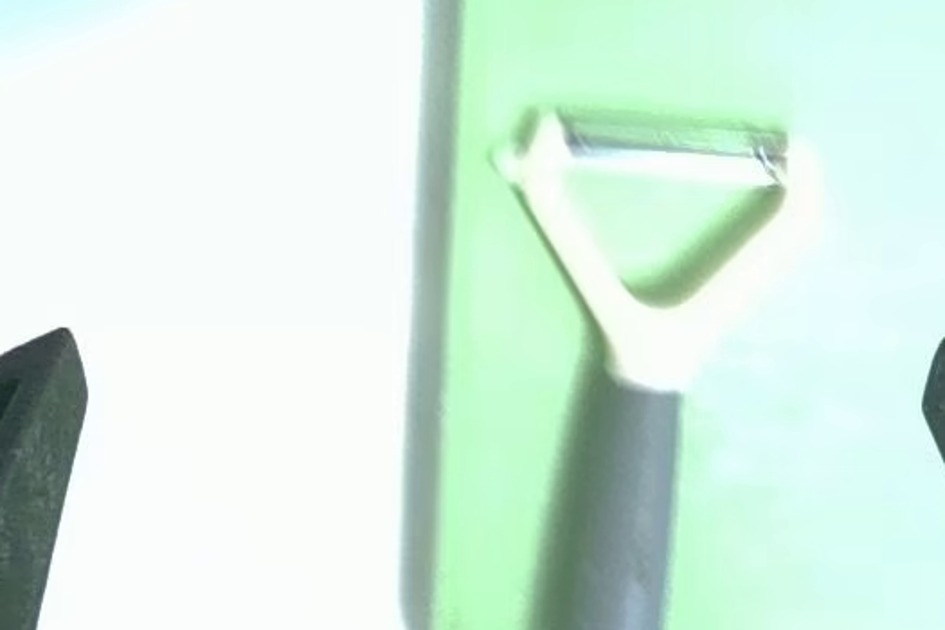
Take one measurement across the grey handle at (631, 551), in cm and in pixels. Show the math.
Real span ≈ 2.3 cm
Opposite edges: (569, 547), (670, 554)
Span in the image = √((670 - 569)² + (554 - 547)²) = 101 px
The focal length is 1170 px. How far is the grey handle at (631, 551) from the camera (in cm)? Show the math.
Depth = focal length · real span / span in the image = 1170 · 2.3 / 101 = 26.6 cm
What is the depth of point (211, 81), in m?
0.26
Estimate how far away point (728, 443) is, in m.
0.29
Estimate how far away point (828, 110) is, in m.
0.27
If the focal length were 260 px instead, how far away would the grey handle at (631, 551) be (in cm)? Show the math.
Depth = focal length · real span / span in the image = 260 · 2.3 / 101 = 5.9 cm
